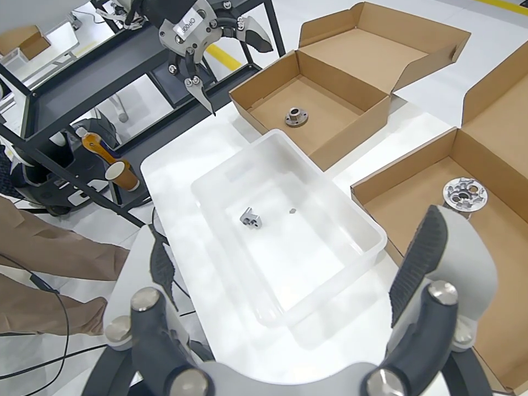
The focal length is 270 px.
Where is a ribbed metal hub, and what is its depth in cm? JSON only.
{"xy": [465, 193], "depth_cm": 37.8}
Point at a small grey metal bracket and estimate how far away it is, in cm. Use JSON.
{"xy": [252, 218], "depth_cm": 48.9}
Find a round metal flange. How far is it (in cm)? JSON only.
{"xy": [295, 116], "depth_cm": 60.5}
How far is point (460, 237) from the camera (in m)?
0.081
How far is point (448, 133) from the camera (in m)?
0.424
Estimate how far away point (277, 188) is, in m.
0.528
